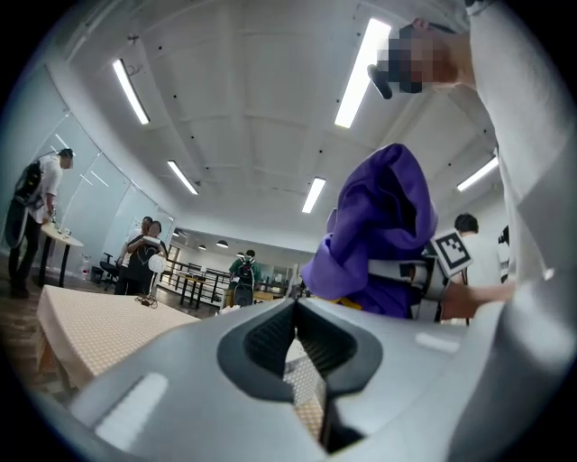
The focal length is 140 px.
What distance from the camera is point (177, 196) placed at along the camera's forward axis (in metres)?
3.550

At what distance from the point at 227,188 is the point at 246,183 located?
2.497ft

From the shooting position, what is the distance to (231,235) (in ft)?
12.770

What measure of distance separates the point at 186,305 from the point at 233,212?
294.0 centimetres

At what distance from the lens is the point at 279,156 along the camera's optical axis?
2875 millimetres

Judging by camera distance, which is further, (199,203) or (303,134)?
(199,203)

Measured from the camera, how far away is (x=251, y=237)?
3959 mm

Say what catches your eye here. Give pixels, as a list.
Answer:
- garment (380, 235)

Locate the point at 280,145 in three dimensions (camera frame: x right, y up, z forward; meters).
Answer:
(-0.218, 1.785, 2.601)

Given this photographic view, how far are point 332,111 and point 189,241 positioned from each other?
21.446ft

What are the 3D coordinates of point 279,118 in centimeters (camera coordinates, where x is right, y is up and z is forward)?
(-20.1, 200.1, 203.4)

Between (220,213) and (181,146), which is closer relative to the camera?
(181,146)

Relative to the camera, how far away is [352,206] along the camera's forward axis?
0.163m

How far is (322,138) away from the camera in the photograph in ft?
7.335

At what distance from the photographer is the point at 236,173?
11.494 ft

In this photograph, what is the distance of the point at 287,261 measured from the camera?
199.44 inches

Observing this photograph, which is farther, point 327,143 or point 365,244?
point 327,143

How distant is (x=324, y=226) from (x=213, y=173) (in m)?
3.828
